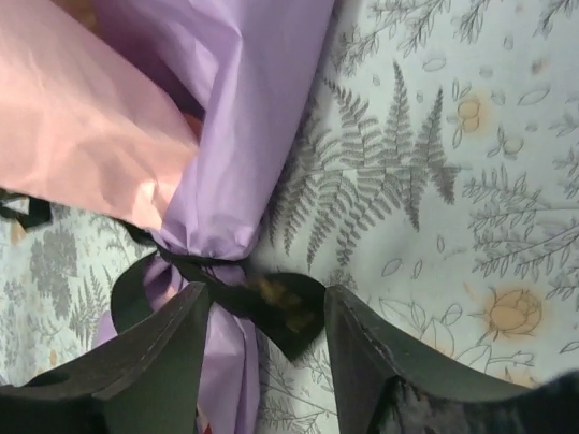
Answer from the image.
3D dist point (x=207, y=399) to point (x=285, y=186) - 12.2 centimetres.
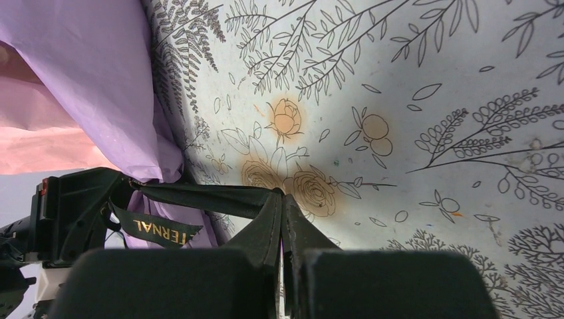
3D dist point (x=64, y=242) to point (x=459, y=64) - 37.8 centimetres.
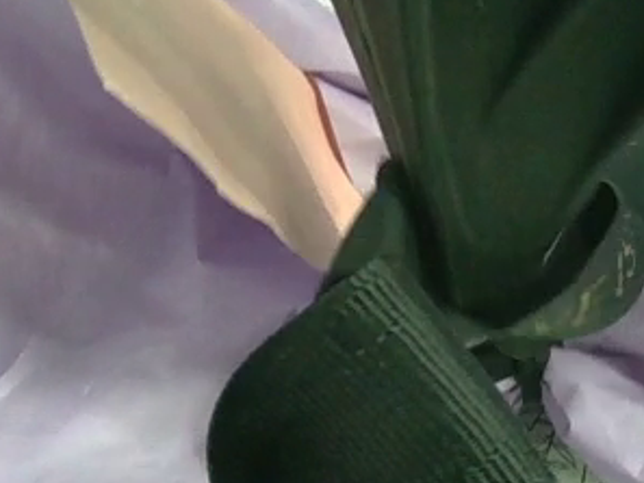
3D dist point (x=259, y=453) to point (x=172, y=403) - 10.4 centimetres.
